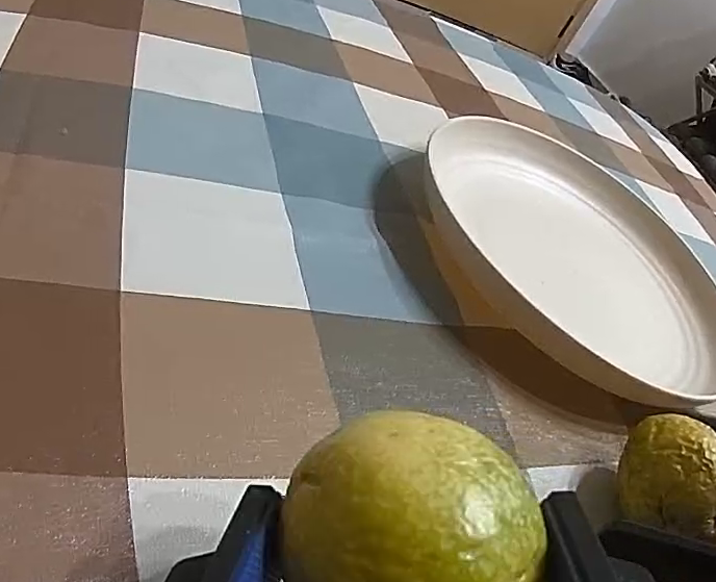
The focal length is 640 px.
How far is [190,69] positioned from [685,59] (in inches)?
98.37

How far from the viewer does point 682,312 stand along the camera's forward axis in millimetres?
358

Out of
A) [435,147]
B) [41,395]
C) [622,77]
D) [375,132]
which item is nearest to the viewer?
[41,395]

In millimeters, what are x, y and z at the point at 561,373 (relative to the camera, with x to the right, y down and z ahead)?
(90, 36, 272)

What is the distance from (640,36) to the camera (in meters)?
2.45

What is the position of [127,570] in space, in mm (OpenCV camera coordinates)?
(-58, 68, 141)

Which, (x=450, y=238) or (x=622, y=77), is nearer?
(x=450, y=238)

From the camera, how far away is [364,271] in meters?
0.26

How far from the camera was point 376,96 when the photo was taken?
397 millimetres

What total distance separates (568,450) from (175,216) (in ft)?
0.59

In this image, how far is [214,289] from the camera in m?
0.22

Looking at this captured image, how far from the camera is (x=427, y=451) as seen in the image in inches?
4.06

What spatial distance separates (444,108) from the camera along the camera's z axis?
0.43 m

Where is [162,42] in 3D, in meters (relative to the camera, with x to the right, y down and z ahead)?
(-0.114, -0.144, 0.338)

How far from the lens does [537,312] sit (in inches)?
9.60

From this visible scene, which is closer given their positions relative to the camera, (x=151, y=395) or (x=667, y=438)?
(x=151, y=395)

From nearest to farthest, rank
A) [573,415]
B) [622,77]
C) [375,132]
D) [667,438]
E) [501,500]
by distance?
[501,500], [667,438], [573,415], [375,132], [622,77]

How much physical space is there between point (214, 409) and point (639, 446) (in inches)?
5.82

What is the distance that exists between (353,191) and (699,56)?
246.7 centimetres

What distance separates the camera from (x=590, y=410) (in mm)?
264

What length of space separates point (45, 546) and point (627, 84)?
284.0 centimetres

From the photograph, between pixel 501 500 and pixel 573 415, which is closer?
pixel 501 500

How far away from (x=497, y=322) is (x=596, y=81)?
266.3 cm
